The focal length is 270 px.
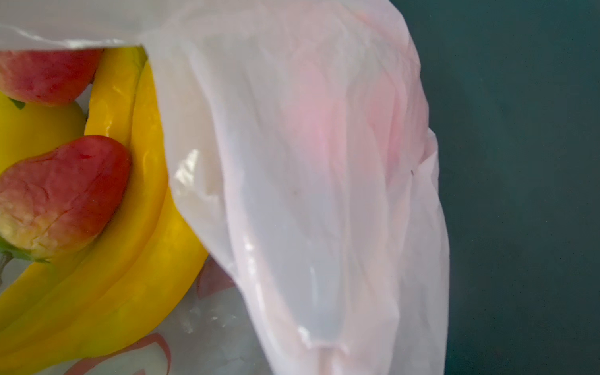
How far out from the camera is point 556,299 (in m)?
0.181

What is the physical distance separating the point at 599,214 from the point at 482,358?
0.483 feet

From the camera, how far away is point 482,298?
0.616 feet

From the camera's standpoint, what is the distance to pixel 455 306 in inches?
7.44

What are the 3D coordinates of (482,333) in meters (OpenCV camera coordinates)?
(0.132, 0.098, 0.182)

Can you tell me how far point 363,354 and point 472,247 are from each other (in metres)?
0.180

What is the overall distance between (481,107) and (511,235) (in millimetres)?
109

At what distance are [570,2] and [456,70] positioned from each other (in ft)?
0.521

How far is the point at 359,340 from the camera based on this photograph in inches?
2.56

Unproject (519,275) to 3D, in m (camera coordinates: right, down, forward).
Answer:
(0.167, 0.062, 0.189)

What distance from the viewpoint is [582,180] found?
201 mm

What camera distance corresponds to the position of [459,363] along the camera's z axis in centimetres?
17.9

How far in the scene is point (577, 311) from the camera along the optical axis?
0.177m

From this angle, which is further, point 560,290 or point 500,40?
point 500,40

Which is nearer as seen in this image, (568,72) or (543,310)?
(543,310)

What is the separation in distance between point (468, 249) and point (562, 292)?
2.82 inches

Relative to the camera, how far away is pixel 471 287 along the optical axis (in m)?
0.191

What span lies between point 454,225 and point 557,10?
256 millimetres

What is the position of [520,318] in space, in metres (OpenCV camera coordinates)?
(0.161, 0.089, 0.181)

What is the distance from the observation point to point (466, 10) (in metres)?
0.262

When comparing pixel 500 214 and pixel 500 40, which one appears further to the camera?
pixel 500 40
